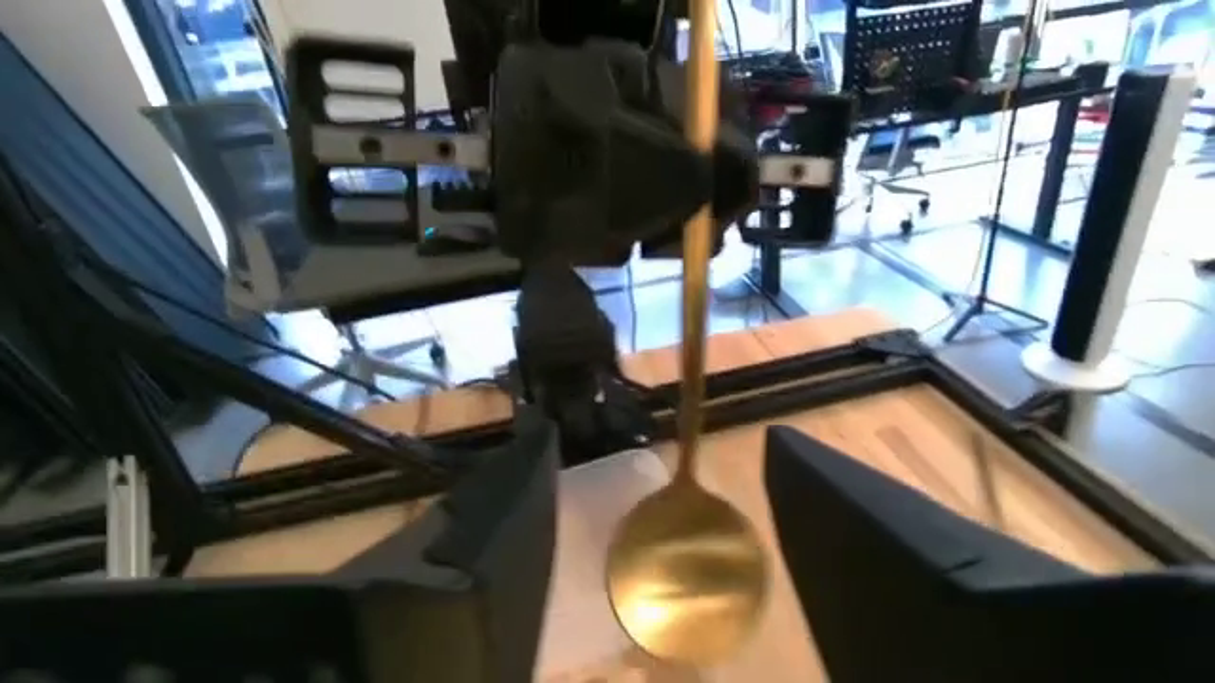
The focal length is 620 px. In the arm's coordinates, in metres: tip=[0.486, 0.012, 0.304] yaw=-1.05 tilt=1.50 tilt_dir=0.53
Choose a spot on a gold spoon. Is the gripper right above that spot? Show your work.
Gold spoon: pixel (686, 551)
Going straight down, the gripper lands at: (704, 659)
Error right in the picture ≈ 0.000 m
Error up in the picture ≈ 0.017 m
Picture right, in the arm's axes = (cos(yaw), sin(yaw)) = (cos(-1.05), sin(-1.05)) = (0.498, -0.867)
Picture up, in the arm's axes = (-sin(yaw), cos(yaw)) = (0.867, 0.498)
Move = error right * picture right + error up * picture up = 0.000 * (0.498, -0.867) + 0.017 * (0.867, 0.498) = (0.015, 0.008) m
Target = tip + move = (0.486, 0.012) + (0.015, 0.008) = (0.501, 0.020) m
Length of the move = sqrt(0.015^2 + 0.008^2) = 0.017 m
Lined up (within 0.02 m)? 0.017 < 0.02, so yes
